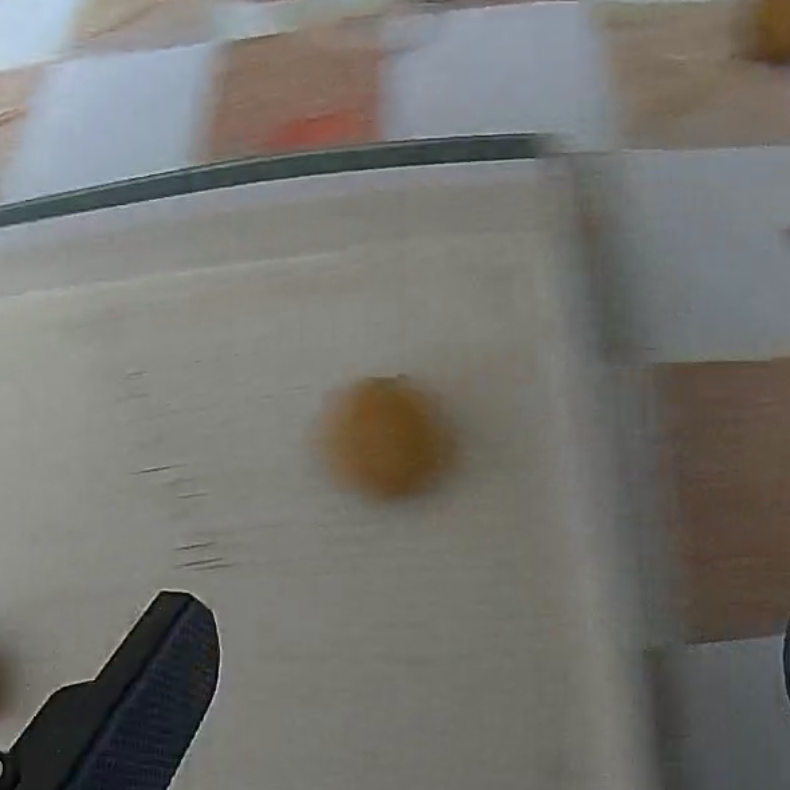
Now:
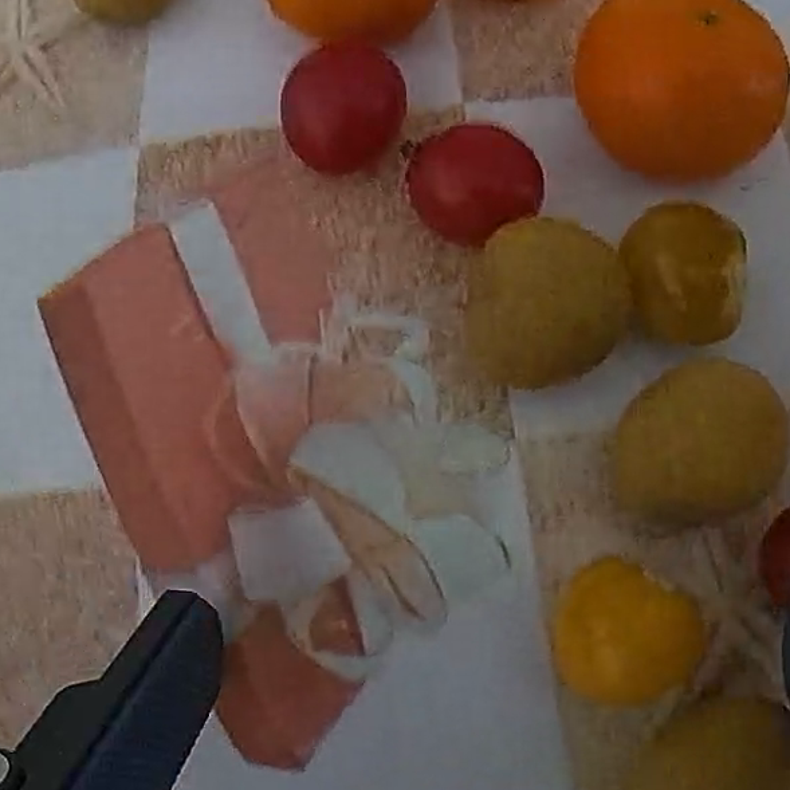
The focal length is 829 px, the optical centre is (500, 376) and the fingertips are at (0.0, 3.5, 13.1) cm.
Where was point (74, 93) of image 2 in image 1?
[760, 103]
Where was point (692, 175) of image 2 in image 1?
out of view
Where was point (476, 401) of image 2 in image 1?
out of view
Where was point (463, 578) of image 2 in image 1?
out of view
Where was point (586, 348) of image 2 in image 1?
out of view
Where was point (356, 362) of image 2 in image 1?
out of view
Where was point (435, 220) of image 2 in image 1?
out of view
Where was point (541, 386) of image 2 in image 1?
out of view
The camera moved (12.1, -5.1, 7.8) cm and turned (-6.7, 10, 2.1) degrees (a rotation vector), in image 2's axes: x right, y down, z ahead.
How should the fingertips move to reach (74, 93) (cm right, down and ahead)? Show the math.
Match in image 1: (760, 103)
Lens distortion: too large to triangulate
Depth by eye: about 14.7 cm
Right of the camera: about -8.7 cm
Down from the camera: about -5.8 cm
From the fingertips = (right, down, depth) - fingertips = (-8.7, -5.8, 14.7) - (0.0, 3.5, 13.1) = (-8.7, -9.3, 1.6) cm
Would closing now pinch that exact spot? no
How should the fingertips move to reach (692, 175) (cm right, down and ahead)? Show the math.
Match in image 1: out of view, so can't triangulate
Depth by eye: about 14.1 cm
Right of the camera: about 3.4 cm
Down from the camera: about -3.6 cm
From the fingertips = (right, down, depth) - fingertips = (3.4, -3.6, 14.1) - (0.0, 3.5, 13.1) = (3.4, -7.1, 1.0) cm
Would closing now pinch that exact spot? no
